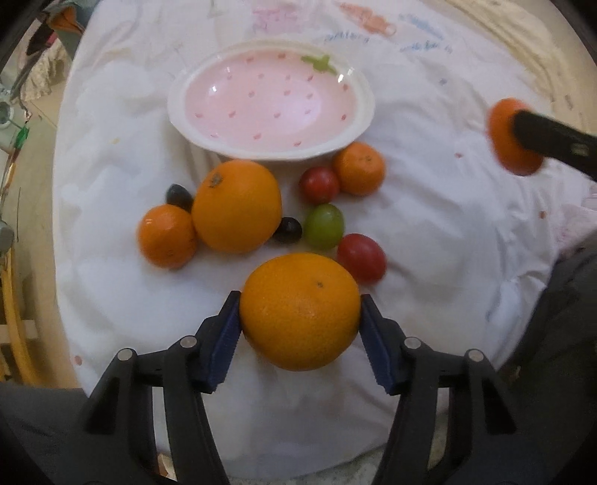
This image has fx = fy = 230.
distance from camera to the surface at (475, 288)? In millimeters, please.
Estimated at 155 millimeters.
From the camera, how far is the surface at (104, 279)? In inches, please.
5.0 inches.
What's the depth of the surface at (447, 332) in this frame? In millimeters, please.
149 millimeters.
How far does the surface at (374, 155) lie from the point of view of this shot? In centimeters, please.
16.9 centimeters or so.
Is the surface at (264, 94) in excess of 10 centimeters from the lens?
Yes
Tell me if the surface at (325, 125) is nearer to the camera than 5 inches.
No
